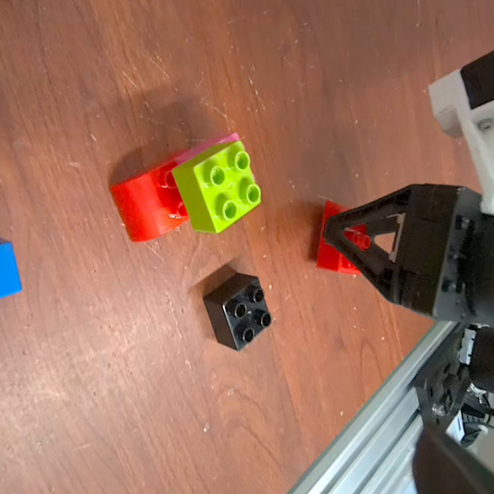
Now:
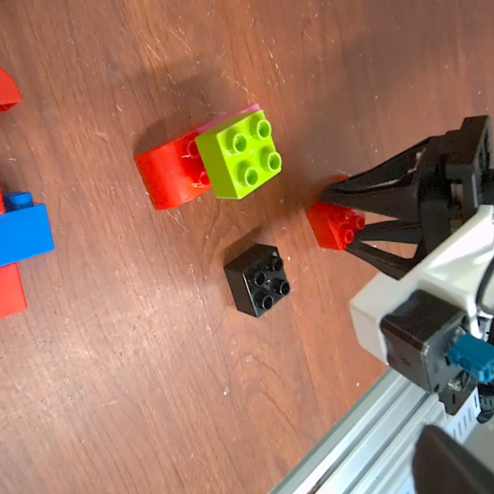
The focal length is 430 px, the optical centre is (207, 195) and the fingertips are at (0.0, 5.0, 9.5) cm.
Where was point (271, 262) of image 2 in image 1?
[251, 293]
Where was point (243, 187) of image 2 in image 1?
[221, 221]
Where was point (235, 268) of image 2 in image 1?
[215, 299]
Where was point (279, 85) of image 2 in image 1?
[260, 112]
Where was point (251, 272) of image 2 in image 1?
[231, 304]
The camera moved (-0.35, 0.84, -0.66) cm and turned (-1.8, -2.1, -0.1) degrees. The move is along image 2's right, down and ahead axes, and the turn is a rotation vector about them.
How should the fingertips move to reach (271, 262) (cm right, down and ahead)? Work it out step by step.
Match in image 1: (251, 293)
Lens distortion: small, but non-square pixels can throw off triangulation
Estimated depth ≈ 27.1 cm
Right of the camera ≈ 4.0 cm
Down from the camera ≈ 4.0 cm
From the fingertips = (right, down, depth) - fingertips = (4.0, 4.0, 27.1) - (0.0, 5.0, 9.5) = (4.0, -1.0, 17.6) cm
If I closed now, would that point be between the fingertips? no
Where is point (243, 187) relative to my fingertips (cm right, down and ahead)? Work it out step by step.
Match in image 1: (221, 221)
Lens distortion: small, but non-square pixels can throw off triangulation
Estimated depth ≈ 20.7 cm
Right of the camera = (x - centre x) * depth / focal length = (243 - 207) * 20.7 / 430 = 1.7 cm
Down from the camera = (y - centre y) * depth / focal length = (187 - 195) * 20.7 / 430 = -0.4 cm
From the fingertips = (right, down, depth) - fingertips = (1.7, -0.4, 20.7) - (0.0, 5.0, 9.5) = (1.7, -5.4, 11.2) cm
If I closed now, would that point be between the fingertips? no
